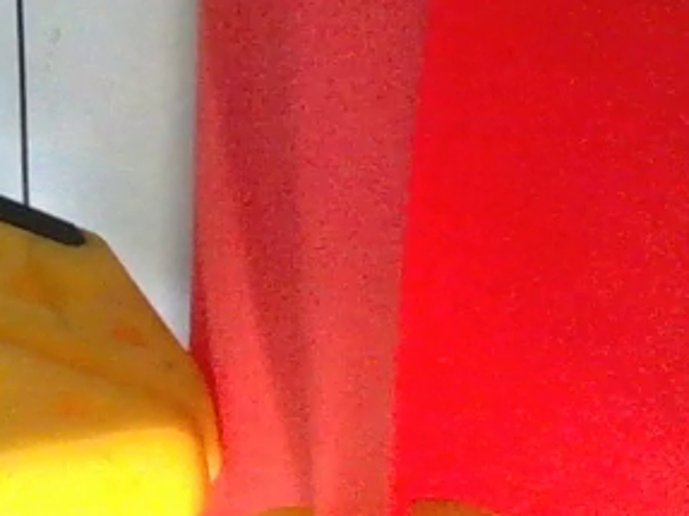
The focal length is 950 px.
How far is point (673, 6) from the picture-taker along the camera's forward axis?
0.323 feet

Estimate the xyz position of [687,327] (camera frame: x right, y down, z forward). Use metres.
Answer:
(0.037, 0.008, 0.104)

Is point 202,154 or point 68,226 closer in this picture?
point 68,226

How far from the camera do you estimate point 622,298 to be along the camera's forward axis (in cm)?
11.0

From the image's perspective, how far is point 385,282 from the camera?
0.458 feet

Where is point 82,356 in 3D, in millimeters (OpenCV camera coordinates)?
(-32, 12, 118)

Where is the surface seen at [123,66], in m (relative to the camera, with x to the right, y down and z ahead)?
(-0.045, -0.039, 0.191)

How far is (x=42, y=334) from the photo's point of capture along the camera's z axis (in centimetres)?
11.9

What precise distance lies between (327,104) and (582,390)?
5.6cm

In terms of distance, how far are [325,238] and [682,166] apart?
60 mm

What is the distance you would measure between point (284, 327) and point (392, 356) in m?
0.02

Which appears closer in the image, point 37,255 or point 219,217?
point 37,255

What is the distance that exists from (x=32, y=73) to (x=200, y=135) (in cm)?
7.8

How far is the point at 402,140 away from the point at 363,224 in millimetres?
15

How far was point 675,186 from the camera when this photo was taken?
10.2 centimetres

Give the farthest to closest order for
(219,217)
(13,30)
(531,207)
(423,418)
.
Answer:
(13,30) > (219,217) > (423,418) > (531,207)

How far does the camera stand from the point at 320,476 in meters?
0.15

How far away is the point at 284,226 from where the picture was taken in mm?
153

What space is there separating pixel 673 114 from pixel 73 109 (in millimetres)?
148

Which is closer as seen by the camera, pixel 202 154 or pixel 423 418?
pixel 423 418

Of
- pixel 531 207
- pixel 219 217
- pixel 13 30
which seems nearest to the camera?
pixel 531 207

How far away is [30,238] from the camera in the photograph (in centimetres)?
13.5

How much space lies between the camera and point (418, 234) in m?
0.13
